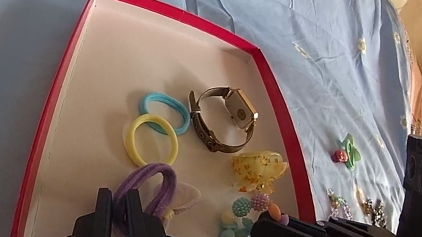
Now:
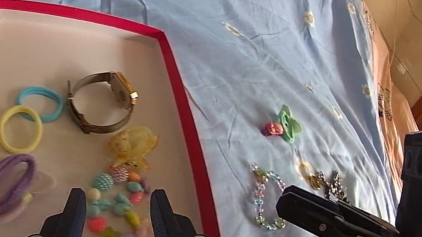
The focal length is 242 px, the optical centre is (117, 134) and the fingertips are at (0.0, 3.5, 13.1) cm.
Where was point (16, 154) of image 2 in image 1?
[152, 165]
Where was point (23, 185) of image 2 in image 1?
[165, 200]
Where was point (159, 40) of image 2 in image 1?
[255, 57]
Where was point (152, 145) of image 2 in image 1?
[281, 171]
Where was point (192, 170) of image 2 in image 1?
[296, 196]
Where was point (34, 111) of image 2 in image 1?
[167, 122]
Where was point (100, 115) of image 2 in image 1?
[221, 132]
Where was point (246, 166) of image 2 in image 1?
[325, 192]
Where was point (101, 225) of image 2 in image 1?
out of view
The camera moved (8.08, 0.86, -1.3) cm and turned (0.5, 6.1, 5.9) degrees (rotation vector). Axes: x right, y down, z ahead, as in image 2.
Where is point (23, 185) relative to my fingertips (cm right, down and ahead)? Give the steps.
Match in image 1: (165, 200)
Lens distortion: too large to triangulate
Estimated depth ≈ 14.7 cm
Right of the camera ≈ -6.1 cm
Down from the camera ≈ 3.3 cm
Offset = (right, down, depth) − fingertips = (-6.1, 3.3, 14.7) − (0.0, 3.5, 13.1) = (-6.1, -0.2, 1.6) cm
Would closing now pinch that exact spot? no
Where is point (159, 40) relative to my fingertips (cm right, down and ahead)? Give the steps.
Match in image 1: (255, 57)
Lens distortion: too large to triangulate
Estimated depth ≈ 28.8 cm
Right of the camera ≈ 5.4 cm
Down from the camera ≈ -12.0 cm
Offset = (right, down, depth) − fingertips = (5.4, -12.0, 28.8) − (0.0, 3.5, 13.1) = (5.4, -15.5, 15.7) cm
Would closing now pinch that exact spot? no
